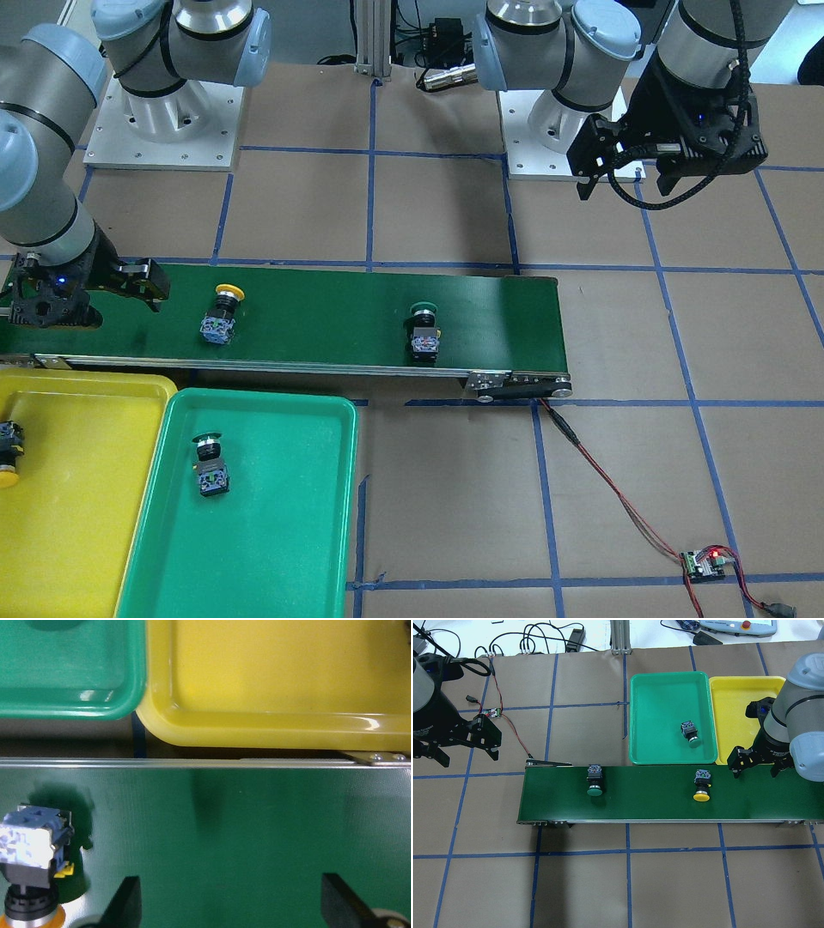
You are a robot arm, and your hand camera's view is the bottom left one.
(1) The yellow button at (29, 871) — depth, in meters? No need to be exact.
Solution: 0.17 meters
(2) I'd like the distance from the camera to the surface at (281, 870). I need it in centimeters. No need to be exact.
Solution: 20 centimeters
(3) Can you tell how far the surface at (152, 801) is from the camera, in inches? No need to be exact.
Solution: 7 inches
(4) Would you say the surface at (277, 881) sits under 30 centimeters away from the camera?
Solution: yes
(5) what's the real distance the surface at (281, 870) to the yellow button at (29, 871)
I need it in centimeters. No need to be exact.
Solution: 15 centimeters
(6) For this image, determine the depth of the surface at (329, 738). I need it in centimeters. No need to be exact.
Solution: 22 centimeters
